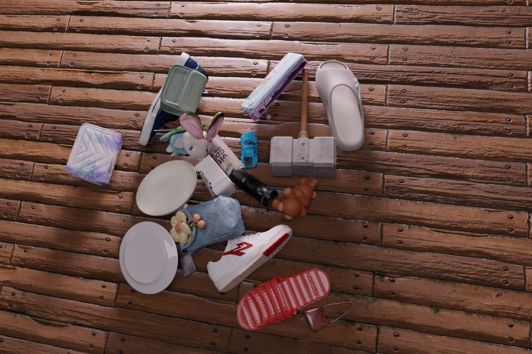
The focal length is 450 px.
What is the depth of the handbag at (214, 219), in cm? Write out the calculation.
Edges: (171, 236), (241, 209)
Physical span: about 19.0 cm
Span in pixels = sqrt((241 - 171)^2 + (236 - 209)^2) = 75 px
Distance from the camera = focal length * physical span / span in pixels = 450 * 19.0 / 75 = 114.0 cm
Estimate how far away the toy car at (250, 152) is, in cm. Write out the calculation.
Edges: (248, 131), (249, 168)
Physical span: about 10.0 cm
Span in pixels = sqrt((249 - 248)^2 + (168 - 131)^2) = 37 px
Distance from the camera = focal length * physical span / span in pixels = 450 * 10.0 / 37 = 121.6 cm
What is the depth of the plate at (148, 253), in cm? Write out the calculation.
Edges: (148, 221), (148, 294)
Physical span: about 19.1 cm
Span in pixels = 294 - 221 = 73 px
Distance from the camera = focal length * physical span / span in pixels = 450 * 19.1 / 73 = 117.7 cm
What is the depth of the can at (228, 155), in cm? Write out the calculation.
Edges: (216, 135), (243, 168)
Physical span: about 11.6 cm
Span in pixels = sqrt((243 - 216)^2 + (168 - 135)^2) = 43 px
Distance from the camera = focal length * physical span / span in pixels = 450 * 11.6 / 43 = 121.4 cm
